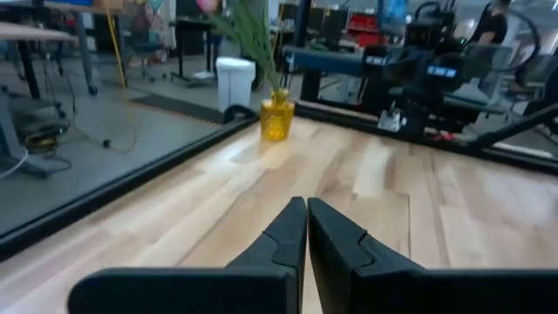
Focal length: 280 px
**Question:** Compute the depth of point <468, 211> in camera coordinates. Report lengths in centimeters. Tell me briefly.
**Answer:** Approximately 43.7 cm.

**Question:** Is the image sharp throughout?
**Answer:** No, the picture looks soft and blurry, especially in the background.

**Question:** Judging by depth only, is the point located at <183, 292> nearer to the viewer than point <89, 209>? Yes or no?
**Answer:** Yes

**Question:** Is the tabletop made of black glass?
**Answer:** No, the tabletop is light-coloured wood.

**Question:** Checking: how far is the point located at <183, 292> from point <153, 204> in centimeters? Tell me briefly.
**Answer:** Approximately 36.3 cm.

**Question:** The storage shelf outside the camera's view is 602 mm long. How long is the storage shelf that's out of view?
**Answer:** 602 mm

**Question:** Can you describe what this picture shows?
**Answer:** A dark gripper points out over a mostly bare wooden table holding plant stems in a vase, with a cluttered workshop-like room behind it.

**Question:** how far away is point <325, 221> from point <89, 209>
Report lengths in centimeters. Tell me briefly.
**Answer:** Around 34.7 cm.

